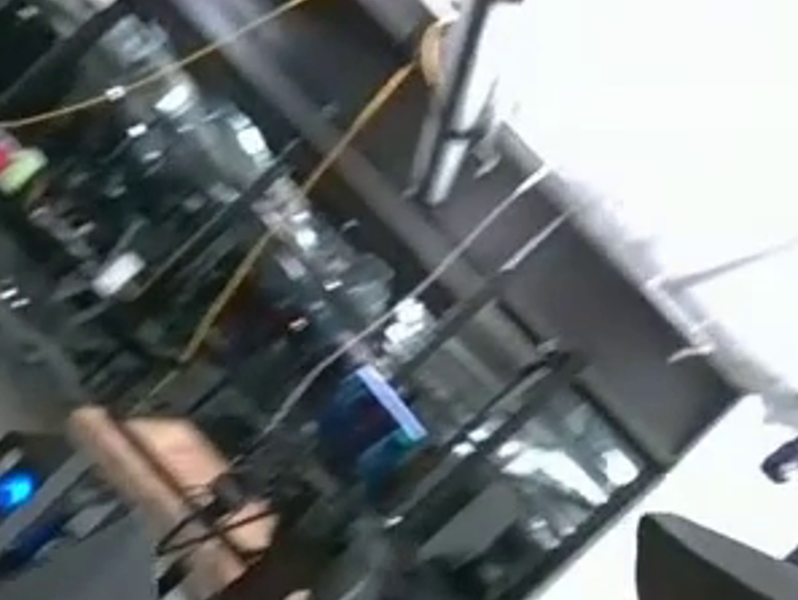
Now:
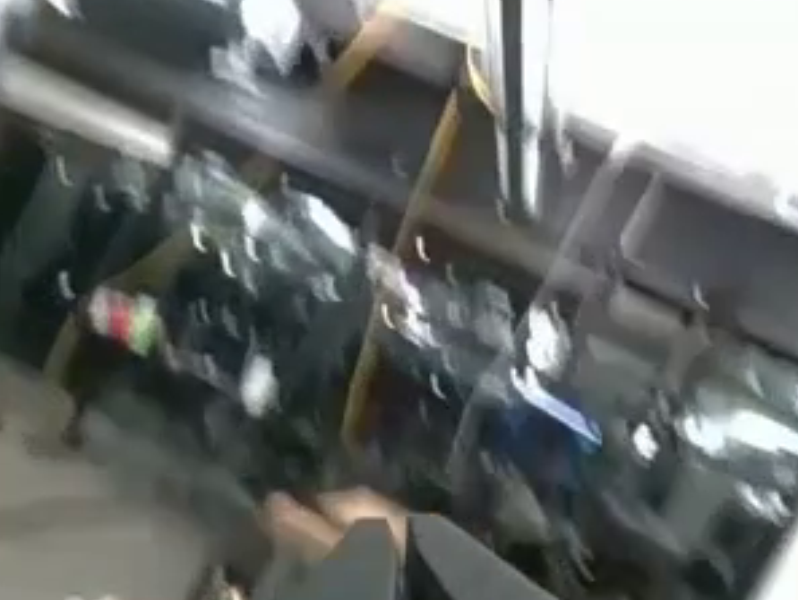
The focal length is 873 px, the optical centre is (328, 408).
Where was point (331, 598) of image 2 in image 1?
on the gripper
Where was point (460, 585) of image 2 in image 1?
on the gripper
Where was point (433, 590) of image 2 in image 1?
on the gripper
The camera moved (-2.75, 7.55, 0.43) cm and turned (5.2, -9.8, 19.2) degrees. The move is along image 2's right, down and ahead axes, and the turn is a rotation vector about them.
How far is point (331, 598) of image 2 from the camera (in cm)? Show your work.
Same point in image 1: it moves with the camera, so can't triangulate
Depth ≈ 8.1 cm
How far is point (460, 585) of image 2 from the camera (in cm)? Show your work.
Same point in image 1: it moves with the camera, so can't triangulate
Depth ≈ 8.4 cm
